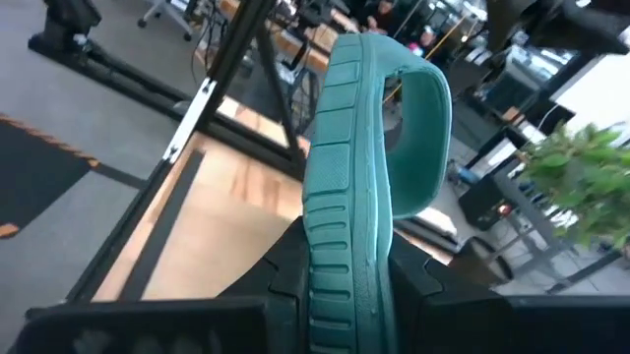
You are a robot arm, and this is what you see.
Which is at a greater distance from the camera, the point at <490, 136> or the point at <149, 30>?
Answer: the point at <490, 136>
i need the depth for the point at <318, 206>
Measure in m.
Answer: 0.09 m
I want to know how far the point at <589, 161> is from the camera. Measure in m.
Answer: 0.51 m
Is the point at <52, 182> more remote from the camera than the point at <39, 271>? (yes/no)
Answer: yes
